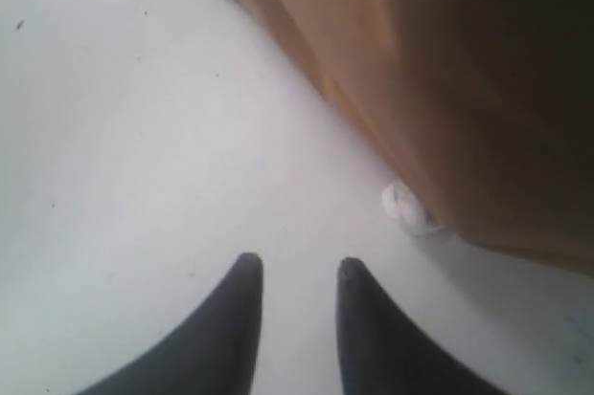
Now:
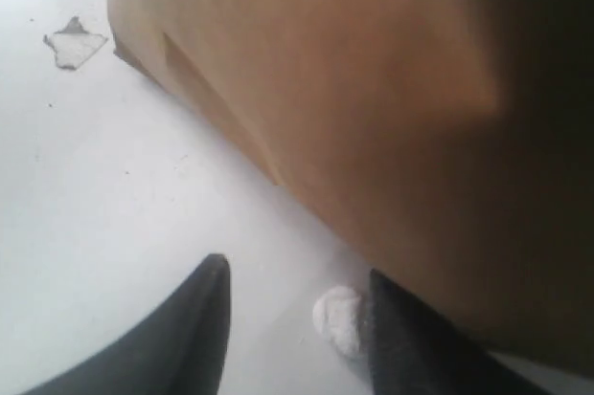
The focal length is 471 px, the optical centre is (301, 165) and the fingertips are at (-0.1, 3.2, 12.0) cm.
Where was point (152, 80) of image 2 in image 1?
out of view
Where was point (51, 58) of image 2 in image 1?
out of view
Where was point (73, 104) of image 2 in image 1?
[164, 11]
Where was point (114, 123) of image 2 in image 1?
[199, 29]
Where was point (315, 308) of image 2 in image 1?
[383, 194]
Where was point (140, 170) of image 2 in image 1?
[223, 73]
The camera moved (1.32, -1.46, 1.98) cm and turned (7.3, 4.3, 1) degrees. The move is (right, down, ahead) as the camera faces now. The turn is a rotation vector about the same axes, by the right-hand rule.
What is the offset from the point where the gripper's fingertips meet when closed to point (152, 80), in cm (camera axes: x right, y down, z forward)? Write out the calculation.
Same point in image 1: out of view, so can't triangulate
Estimated depth ≈ 17.9 cm
Right of the camera = (x − centre x) × depth ÷ focal length = (152 − 301) × 17.9 ÷ 471 = -5.7 cm
Down from the camera = (y − centre y) × depth ÷ focal length = (80 − 165) × 17.9 ÷ 471 = -3.2 cm
From the fingertips = (right, down, depth) − fingertips = (-5.7, -3.2, 17.9) − (-0.1, 3.2, 12.0) = (-5.6, -6.4, 5.9) cm
Between the fingers? no
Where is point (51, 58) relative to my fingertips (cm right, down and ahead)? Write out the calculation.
Same point in image 1: out of view, so can't triangulate
Estimated depth ≈ 18.4 cm
Right of the camera = (x − centre x) × depth ÷ focal length = (51 − 301) × 18.4 ÷ 471 = -9.8 cm
Down from the camera = (y − centre y) × depth ÷ focal length = (58 − 165) × 18.4 ÷ 471 = -4.2 cm
From the fingertips = (right, down, depth) − fingertips = (-9.8, -4.2, 18.4) − (-0.1, 3.2, 12.0) = (-9.7, -7.4, 6.4) cm
Between the fingers? no
